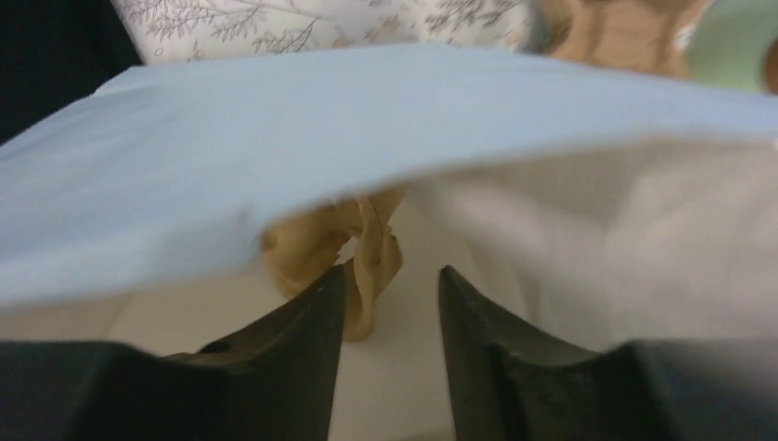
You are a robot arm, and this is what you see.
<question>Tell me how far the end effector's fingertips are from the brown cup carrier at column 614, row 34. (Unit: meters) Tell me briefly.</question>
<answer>I'd put it at 0.218m.</answer>
